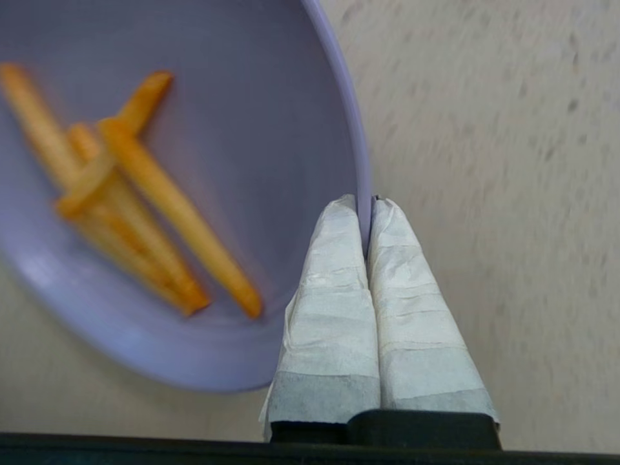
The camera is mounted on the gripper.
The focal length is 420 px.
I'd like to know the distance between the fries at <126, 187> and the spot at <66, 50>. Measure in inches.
Roughly 2.4 inches in a straight line.
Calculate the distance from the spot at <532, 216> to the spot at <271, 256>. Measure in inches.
It comes to 4.3 inches.
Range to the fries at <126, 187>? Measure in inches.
7.4 inches from the camera.
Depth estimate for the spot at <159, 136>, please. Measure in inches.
About 7.1 inches.
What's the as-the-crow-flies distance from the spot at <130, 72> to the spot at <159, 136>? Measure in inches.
Just about 1.1 inches.
